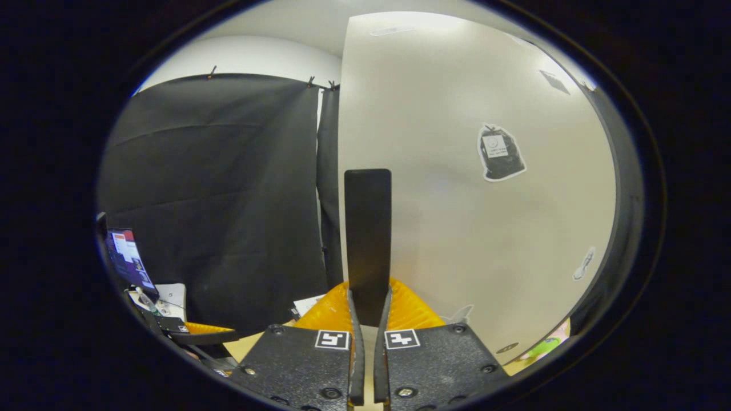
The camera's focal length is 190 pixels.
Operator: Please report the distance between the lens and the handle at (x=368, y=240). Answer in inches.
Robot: ~4.3 inches.
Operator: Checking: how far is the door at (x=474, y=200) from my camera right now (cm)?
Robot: ~11.6 centimeters.
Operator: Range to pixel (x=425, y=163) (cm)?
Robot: ~12.6 centimeters.
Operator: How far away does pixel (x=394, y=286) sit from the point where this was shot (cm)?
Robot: ~11.7 centimeters.
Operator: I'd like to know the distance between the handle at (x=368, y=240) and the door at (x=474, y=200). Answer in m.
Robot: ~0.082 meters.
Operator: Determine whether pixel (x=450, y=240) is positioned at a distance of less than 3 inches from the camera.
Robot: No.
